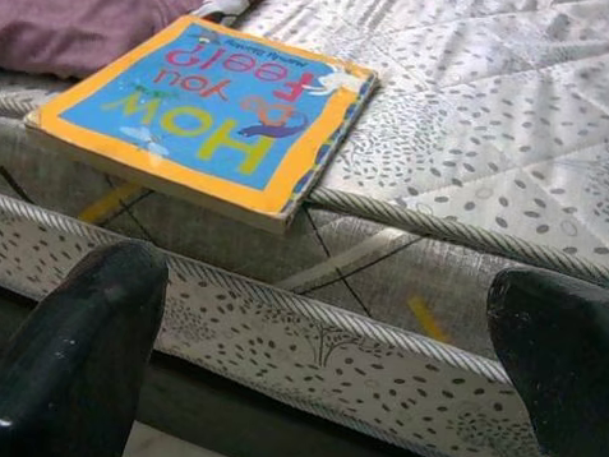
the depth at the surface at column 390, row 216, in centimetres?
28.9
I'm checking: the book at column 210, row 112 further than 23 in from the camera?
No
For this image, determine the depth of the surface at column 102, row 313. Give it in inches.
2.7
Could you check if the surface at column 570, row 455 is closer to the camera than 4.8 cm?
No
